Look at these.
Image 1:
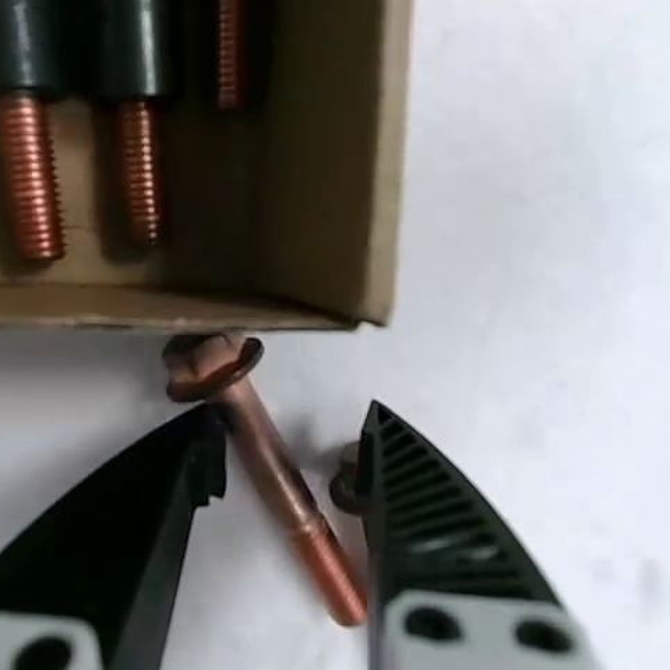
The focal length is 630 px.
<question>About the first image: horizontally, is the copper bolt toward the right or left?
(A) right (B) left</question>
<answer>B</answer>
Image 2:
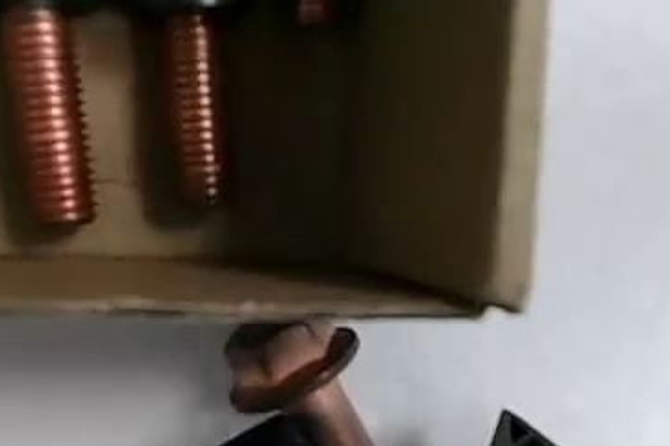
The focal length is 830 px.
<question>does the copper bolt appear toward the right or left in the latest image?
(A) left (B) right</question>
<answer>A</answer>
